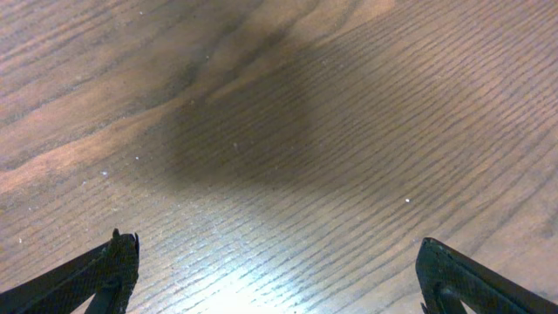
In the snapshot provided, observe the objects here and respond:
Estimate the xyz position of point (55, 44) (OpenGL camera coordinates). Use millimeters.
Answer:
(-138, 69, -175)

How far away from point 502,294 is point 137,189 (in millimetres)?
172

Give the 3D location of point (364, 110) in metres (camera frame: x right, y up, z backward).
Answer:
(0.056, 0.029, -0.181)

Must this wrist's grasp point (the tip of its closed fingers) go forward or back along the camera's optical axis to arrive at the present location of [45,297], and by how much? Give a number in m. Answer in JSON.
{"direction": "back", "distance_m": 0.036}

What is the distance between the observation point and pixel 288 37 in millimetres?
183

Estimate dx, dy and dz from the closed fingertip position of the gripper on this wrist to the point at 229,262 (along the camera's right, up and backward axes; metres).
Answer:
(-0.028, -0.029, -0.074)

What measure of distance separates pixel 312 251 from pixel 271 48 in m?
0.13

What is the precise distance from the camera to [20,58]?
0.570ft

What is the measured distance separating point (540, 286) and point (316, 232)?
0.15 metres

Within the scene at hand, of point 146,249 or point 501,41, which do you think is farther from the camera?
point 501,41

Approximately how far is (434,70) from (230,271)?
0.601 feet

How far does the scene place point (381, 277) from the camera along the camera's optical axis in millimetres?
173

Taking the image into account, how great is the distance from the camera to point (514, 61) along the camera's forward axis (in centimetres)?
18.9

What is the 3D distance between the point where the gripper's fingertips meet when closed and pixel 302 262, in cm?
8.4

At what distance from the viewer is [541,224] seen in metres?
0.18

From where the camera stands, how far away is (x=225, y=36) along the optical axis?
18.1 centimetres

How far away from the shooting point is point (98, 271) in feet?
0.25

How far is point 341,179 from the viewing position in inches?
6.95

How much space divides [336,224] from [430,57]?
4.99 inches

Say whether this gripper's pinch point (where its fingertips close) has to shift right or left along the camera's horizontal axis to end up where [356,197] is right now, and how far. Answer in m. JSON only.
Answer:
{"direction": "right", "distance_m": 0.050}

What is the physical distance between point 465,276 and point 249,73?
5.94 inches

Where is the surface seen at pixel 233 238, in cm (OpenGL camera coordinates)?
(-2.6, -5.0, -17.0)

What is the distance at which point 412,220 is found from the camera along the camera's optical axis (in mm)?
176
